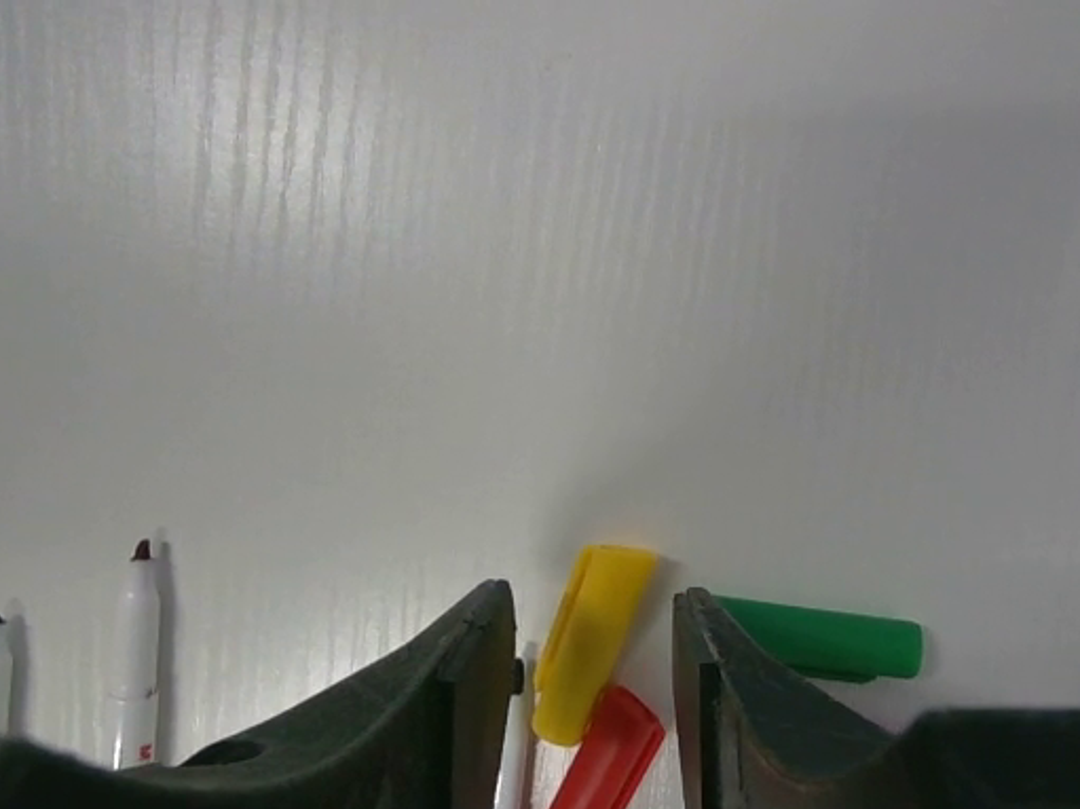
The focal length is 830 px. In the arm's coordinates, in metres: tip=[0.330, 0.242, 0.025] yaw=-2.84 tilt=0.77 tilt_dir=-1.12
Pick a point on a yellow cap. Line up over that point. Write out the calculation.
Yellow cap: pixel (611, 579)
Where the gripper would land: (615, 584)
Offset right in the image ≈ -0.001 m
Offset up in the image ≈ 0.001 m
Image right, in the arm's axes = (cos(yaw), sin(yaw)) = (cos(-2.84), sin(-2.84)) = (-0.955, -0.297)
Image up, in the arm's axes = (-sin(yaw), cos(yaw)) = (0.297, -0.955)
Move = offset right × image right + offset up × image up = -0.001 × (-0.955, -0.297) + 0.001 × (0.297, -0.955) = (0.001, -0.001) m
Goal = tip + move = (0.330, 0.242) + (0.001, -0.001) = (0.331, 0.241) m
Distance to move = √(0.001² + (-0.001)²) = 0.001 m
Lined up before the move (within 0.02 m)? 0.001 < 0.02, so yes
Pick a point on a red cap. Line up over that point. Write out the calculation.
Red cap: pixel (620, 744)
Where the gripper would land: (615, 584)
Offset right in the image ≈ 0.001 m
Offset up in the image ≈ -0.032 m
Image right, in the arm's axes = (cos(yaw), sin(yaw)) = (cos(-2.84), sin(-2.84)) = (-0.955, -0.297)
Image up, in the arm's axes = (-sin(yaw), cos(yaw)) = (0.297, -0.955)
Move = offset right × image right + offset up × image up = 0.001 × (-0.955, -0.297) + (-0.032) × (0.297, -0.955) = (-0.010, 0.030) m
Goal = tip + move = (0.330, 0.242) + (-0.010, 0.030) = (0.320, 0.272) m
Distance to move = √((-0.010)² + 0.030²) = 0.032 m
Lined up before the move (within 0.02 m)? 0.032 ≥ 0.02, so no
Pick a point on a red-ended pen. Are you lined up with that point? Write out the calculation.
Red-ended pen: pixel (132, 687)
Where the gripper would land: (615, 584)
Offset right in the image ≈ -0.103 m
Offset up in the image ≈ -0.025 m
Image right, in the arm's axes = (cos(yaw), sin(yaw)) = (cos(-2.84), sin(-2.84)) = (-0.955, -0.297)
Image up, in the arm's axes = (-sin(yaw), cos(yaw)) = (0.297, -0.955)
Move = offset right × image right + offset up × image up = -0.103 × (-0.955, -0.297) + (-0.025) × (0.297, -0.955) = (0.091, 0.054) m
Goal = tip + move = (0.330, 0.242) + (0.091, 0.054) = (0.421, 0.296) m
Distance to move = √(0.091² + 0.054²) = 0.106 m
Lined up (within 0.02 m)? 0.106 ≥ 0.02, so no
